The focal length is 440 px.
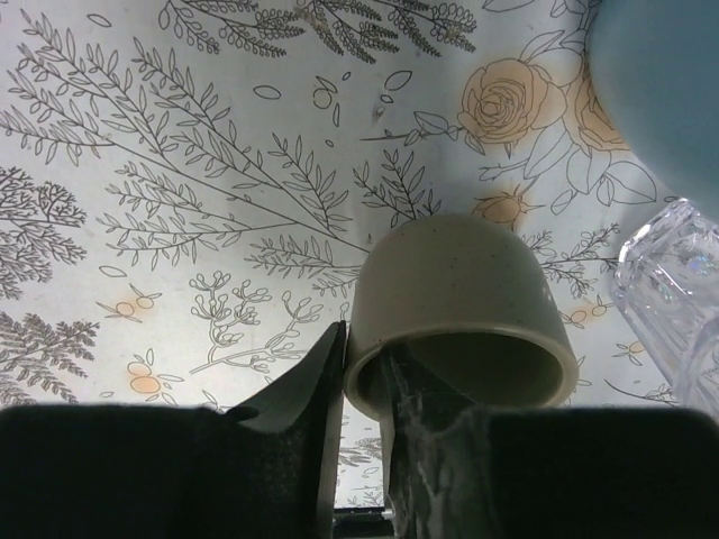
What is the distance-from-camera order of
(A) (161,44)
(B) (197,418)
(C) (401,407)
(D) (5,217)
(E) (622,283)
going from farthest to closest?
(E) (622,283) > (D) (5,217) > (A) (161,44) > (C) (401,407) > (B) (197,418)

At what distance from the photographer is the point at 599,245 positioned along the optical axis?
17.2 centimetres

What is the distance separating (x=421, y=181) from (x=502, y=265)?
0.149 ft

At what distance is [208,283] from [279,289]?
2.7 centimetres

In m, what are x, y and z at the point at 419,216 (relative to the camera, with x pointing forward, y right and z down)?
(0.159, 0.020, -0.021)

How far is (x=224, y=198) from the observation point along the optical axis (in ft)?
0.492

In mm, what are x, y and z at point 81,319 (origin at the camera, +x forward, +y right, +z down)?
(174, -113, 18)

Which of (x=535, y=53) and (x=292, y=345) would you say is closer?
(x=535, y=53)

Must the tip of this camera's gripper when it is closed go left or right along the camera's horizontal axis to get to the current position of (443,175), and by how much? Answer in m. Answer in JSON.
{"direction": "right", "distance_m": 0.028}

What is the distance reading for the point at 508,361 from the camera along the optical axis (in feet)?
0.474

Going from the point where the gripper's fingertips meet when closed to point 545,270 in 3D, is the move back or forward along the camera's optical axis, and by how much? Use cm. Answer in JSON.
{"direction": "forward", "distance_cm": 2.8}

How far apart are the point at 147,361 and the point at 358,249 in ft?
0.345

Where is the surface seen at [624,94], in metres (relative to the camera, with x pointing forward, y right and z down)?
(0.114, 0.069, -0.047)

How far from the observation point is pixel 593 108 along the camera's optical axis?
142 mm

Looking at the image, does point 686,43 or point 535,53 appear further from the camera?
point 535,53

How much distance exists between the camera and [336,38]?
0.411 feet

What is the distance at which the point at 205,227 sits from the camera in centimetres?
15.5

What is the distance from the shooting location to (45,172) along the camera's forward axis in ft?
0.462

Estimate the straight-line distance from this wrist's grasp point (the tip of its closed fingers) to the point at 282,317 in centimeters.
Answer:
4.5

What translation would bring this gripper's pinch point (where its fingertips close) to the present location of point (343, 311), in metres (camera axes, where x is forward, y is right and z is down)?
(0.032, -0.008, -0.003)

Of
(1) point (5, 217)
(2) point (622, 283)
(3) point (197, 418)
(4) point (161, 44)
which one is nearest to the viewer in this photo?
(3) point (197, 418)

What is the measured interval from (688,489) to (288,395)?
0.065 m

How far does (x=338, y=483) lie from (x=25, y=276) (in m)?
0.185

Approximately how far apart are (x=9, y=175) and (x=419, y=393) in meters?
0.148

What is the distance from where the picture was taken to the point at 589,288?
0.183 meters

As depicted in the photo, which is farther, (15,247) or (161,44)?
(15,247)

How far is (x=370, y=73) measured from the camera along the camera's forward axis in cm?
13.1
